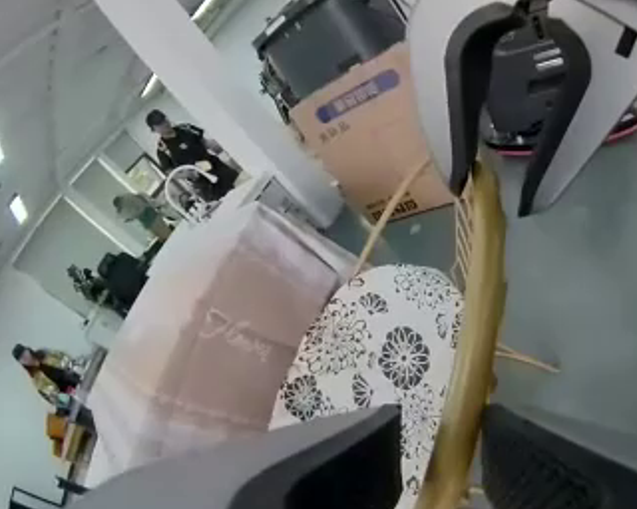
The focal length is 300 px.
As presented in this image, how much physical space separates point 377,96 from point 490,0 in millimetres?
1096

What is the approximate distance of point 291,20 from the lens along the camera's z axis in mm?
1102

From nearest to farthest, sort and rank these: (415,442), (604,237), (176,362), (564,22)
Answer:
1. (564,22)
2. (415,442)
3. (176,362)
4. (604,237)

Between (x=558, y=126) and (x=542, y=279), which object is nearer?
(x=558, y=126)

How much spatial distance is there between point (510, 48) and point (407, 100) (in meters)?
0.44

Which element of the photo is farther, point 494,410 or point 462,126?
point 462,126

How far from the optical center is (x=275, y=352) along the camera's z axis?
2.223ft

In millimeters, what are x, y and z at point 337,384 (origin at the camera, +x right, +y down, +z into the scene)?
(21, 213, 483)

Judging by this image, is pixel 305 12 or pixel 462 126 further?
pixel 305 12

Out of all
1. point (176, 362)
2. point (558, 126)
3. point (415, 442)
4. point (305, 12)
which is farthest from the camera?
point (305, 12)

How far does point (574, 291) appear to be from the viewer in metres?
0.62

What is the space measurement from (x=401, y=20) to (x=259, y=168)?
103.8 cm

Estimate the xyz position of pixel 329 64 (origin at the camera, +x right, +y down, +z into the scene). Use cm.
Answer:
(-0.3, -81.0, 121.5)

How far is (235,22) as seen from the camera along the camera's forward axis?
428.3 cm

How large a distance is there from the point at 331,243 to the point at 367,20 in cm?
96.7

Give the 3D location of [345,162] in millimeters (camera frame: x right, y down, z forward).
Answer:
(105, -413, 1343)

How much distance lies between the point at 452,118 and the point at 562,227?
0.97m

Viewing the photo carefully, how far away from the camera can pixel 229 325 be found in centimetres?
62.8

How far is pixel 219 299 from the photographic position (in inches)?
24.57

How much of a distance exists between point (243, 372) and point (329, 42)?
1228 mm

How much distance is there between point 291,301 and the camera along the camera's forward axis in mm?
724

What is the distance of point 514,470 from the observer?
63 mm

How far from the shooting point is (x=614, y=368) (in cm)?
44.4
